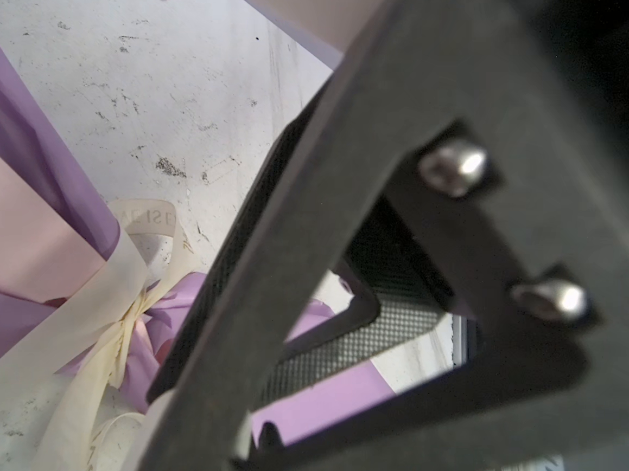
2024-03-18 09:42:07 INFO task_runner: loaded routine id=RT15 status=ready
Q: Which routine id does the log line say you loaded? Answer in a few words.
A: Routine RT15
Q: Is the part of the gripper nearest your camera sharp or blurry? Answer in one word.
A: Blurry
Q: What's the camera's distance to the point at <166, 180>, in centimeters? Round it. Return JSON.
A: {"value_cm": 30}
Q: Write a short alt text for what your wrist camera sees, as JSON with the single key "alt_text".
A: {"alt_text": "A dark gripper close to the camera, above a scuffed white surface with purple and pink wrapping tied with a cream ribbon"}
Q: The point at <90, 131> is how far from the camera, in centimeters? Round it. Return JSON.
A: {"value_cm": 28}
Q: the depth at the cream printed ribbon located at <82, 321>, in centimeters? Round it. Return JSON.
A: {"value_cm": 16}
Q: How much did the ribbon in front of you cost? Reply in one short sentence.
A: I can't tell its price from the photo.
